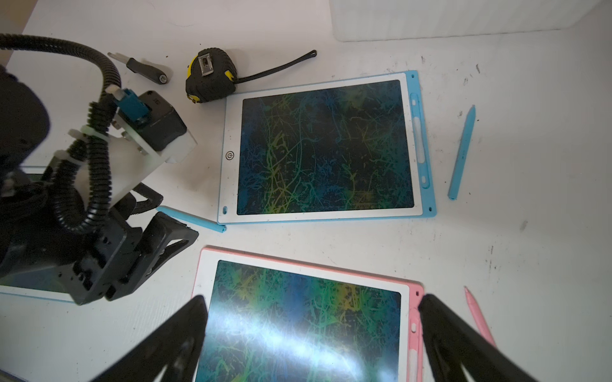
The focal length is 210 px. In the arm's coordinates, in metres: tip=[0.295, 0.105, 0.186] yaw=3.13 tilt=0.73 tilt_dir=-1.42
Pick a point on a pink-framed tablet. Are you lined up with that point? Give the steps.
Pink-framed tablet: at (302, 320)
Spot straight below the gripper: (329, 272)
Offset right in the picture ≈ -0.031 m
Offset up in the picture ≈ -0.050 m
Picture right, in the arm's axes = (cos(yaw), sin(yaw)) = (cos(3.13), sin(3.13)) = (-1.000, 0.012)
Picture up, in the arm's axes = (-sin(yaw), cos(yaw)) = (-0.012, -1.000)
Move = offset right · picture right + offset up · picture up = -0.031 · (-1.000, 0.012) + (-0.050) · (-0.012, -1.000) = (0.032, 0.050) m
Goal = tip + move = (0.295, 0.105) + (0.032, 0.050) = (0.327, 0.155) m
Distance to move = √(0.032² + 0.050²) = 0.059 m
Lined up (within 0.02 m)? 0.059 ≥ 0.02, so no
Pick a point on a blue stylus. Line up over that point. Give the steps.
Blue stylus: at (468, 128)
Spot straight below the gripper: (329, 272)
Offset right in the picture ≈ 0.178 m
Offset up in the picture ≈ 0.163 m
Picture right, in the arm's axes = (cos(yaw), sin(yaw)) = (cos(3.13), sin(3.13)) = (-1.000, 0.012)
Picture up, in the arm's axes = (-sin(yaw), cos(yaw)) = (-0.012, -1.000)
Move = offset right · picture right + offset up · picture up = 0.178 · (-1.000, 0.012) + 0.163 · (-0.012, -1.000) = (-0.180, -0.161) m
Goal = tip + move = (0.295, 0.105) + (-0.180, -0.161) = (0.115, -0.056) m
Distance to move = √((-0.180)² + (-0.161)²) = 0.241 m
Lined up to begin with (within 0.02 m)? 0.241 ≥ 0.02, so no
